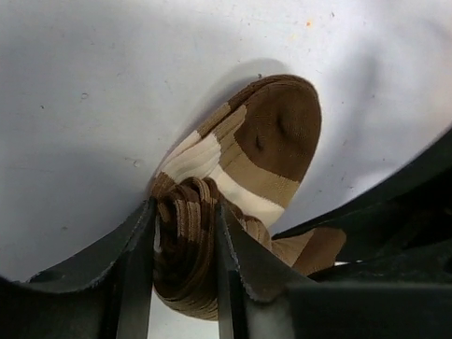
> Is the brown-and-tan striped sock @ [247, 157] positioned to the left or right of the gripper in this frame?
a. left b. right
b.
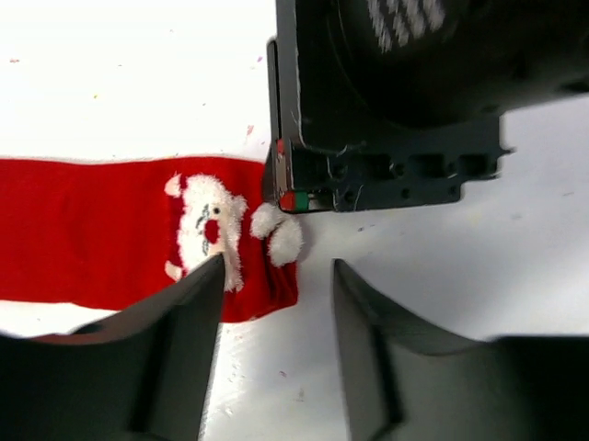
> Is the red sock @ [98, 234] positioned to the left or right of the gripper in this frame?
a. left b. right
a.
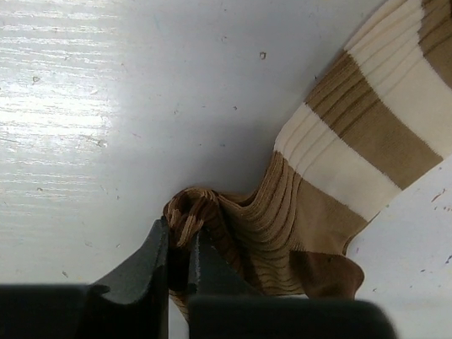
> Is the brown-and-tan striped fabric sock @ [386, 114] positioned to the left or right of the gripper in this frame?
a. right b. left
a.
